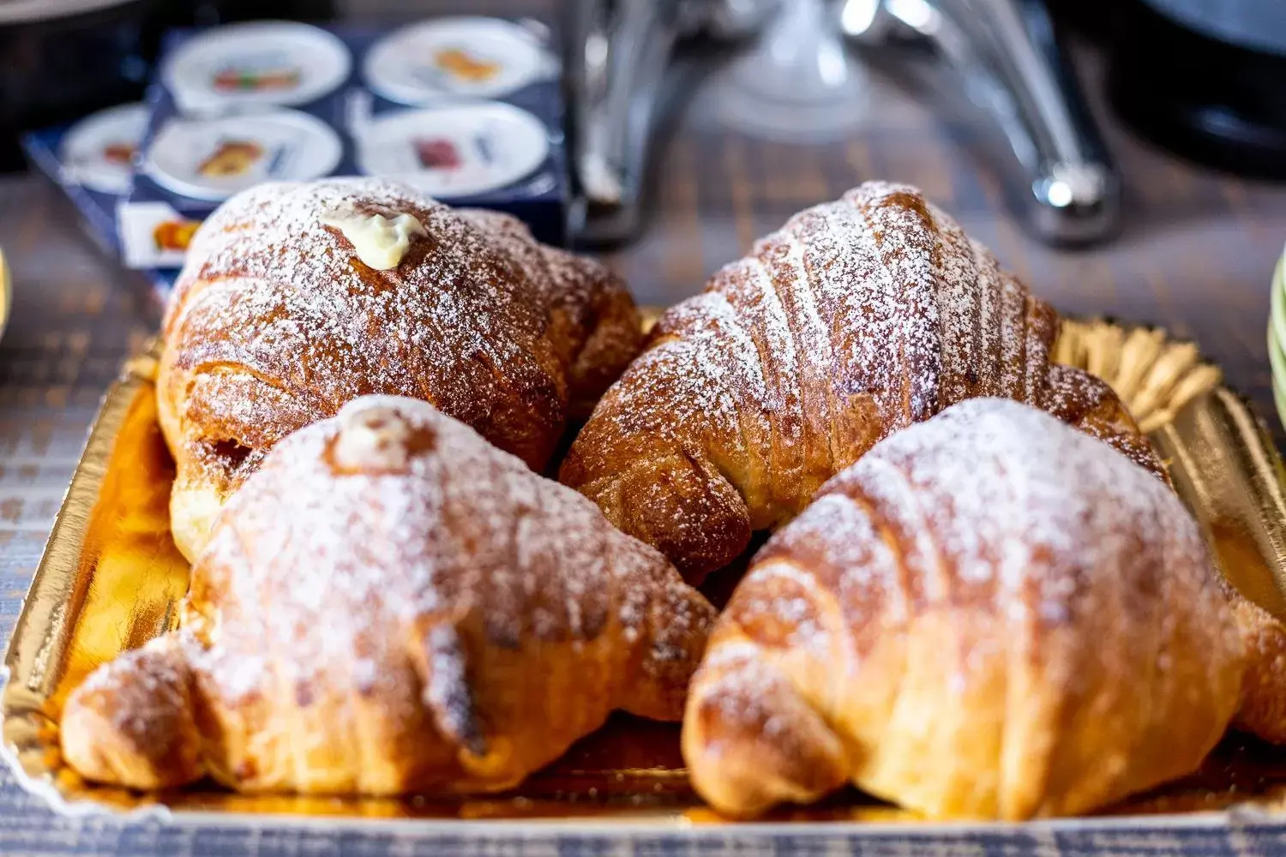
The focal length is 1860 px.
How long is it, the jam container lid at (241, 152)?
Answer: 6.4 centimetres
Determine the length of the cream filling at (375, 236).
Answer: 2.5 centimetres
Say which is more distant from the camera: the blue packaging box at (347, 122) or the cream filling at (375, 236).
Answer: the blue packaging box
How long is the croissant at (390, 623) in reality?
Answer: 12.5 centimetres
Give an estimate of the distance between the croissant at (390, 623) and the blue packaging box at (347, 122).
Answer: 29.1 centimetres
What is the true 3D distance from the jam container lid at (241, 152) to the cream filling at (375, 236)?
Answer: 19.0 centimetres
